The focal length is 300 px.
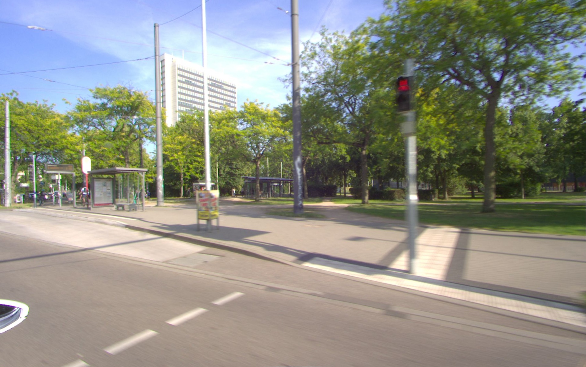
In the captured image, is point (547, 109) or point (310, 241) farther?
point (547, 109)

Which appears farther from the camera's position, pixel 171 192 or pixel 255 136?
pixel 171 192

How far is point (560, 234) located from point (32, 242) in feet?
49.3

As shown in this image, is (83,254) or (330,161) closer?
(83,254)

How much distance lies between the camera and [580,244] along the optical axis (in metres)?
6.66

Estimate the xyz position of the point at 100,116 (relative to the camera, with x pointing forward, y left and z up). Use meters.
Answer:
(26.26, 16.93, 6.07)

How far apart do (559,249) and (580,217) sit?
8214 mm

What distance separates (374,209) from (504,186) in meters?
27.2

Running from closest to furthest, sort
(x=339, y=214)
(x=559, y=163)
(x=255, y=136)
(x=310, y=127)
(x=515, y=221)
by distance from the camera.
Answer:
(x=515, y=221)
(x=339, y=214)
(x=310, y=127)
(x=255, y=136)
(x=559, y=163)

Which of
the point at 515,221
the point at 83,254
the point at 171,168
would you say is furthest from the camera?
the point at 171,168

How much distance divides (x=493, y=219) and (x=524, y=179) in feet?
101

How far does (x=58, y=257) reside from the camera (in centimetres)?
708

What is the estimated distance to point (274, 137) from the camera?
31050 millimetres

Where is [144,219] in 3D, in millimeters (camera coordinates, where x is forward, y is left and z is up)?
(13238, 6586, -1286)

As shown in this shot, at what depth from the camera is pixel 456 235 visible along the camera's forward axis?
8.29 metres

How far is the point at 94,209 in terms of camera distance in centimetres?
1929

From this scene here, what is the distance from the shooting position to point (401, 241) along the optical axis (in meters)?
7.71

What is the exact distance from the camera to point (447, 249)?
6.76 metres

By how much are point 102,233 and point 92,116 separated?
20.7 metres

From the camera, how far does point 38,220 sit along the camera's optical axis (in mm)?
15291

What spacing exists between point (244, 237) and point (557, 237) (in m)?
8.03

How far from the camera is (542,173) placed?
107 feet

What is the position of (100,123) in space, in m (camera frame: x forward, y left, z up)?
(26.99, 17.38, 5.66)
